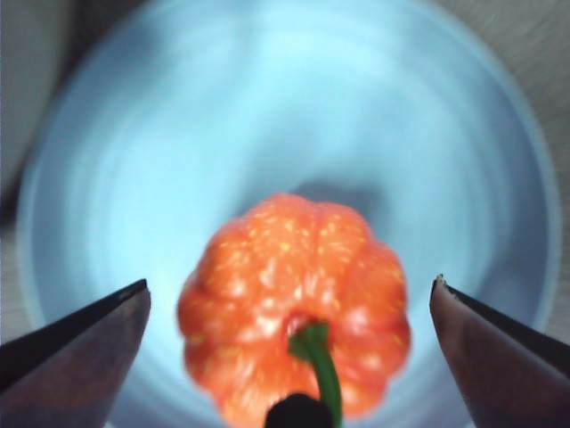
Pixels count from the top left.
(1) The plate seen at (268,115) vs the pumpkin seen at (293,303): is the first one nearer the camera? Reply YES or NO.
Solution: NO
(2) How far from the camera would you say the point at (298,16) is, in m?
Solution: 0.160 metres
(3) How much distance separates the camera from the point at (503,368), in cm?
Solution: 9.6 centimetres
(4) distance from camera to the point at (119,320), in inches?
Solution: 4.2 inches
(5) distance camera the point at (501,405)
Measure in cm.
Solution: 9.7 centimetres
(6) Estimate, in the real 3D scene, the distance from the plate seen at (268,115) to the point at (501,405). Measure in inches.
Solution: 5.3 inches
